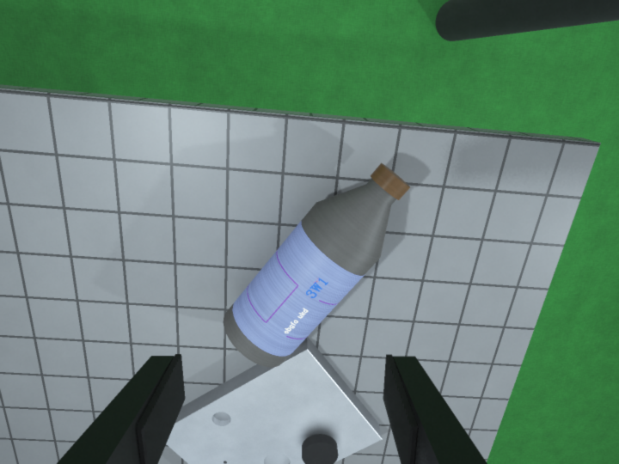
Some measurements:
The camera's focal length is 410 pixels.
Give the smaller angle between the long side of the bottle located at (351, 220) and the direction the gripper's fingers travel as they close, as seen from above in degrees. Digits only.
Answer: 53
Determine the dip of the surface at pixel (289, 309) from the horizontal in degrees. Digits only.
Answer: 8
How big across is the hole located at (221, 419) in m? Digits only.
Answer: 0.020
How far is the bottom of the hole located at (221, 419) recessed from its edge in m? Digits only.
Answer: 0.007
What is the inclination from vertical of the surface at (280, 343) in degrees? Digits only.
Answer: 74
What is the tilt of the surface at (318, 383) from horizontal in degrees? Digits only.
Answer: 0
